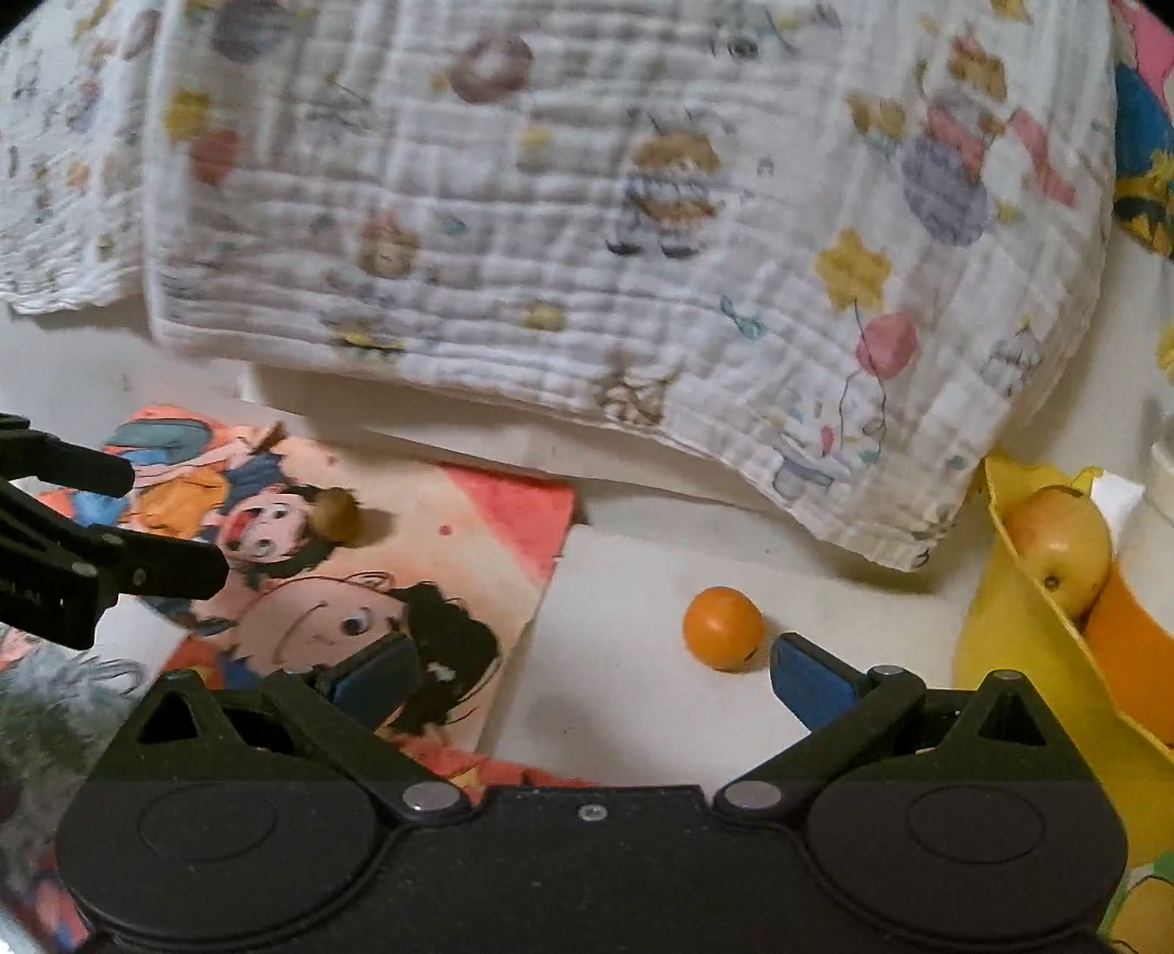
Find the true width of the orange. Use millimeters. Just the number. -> 35
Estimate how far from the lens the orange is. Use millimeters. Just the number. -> 210
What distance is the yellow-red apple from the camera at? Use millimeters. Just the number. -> 150
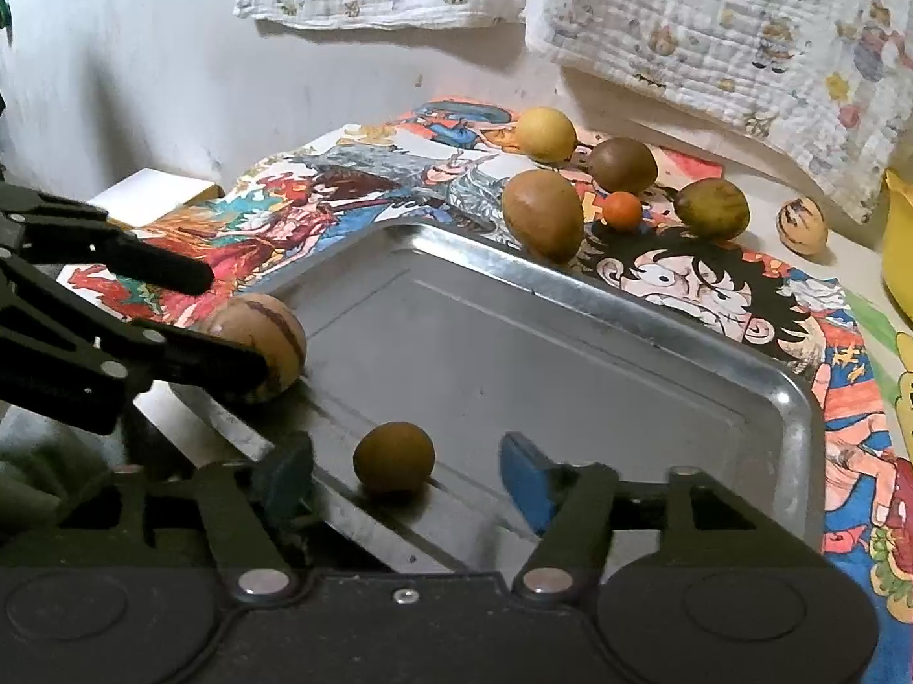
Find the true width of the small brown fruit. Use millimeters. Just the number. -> 30
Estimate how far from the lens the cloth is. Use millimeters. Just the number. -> 290
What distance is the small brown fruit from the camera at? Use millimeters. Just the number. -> 167
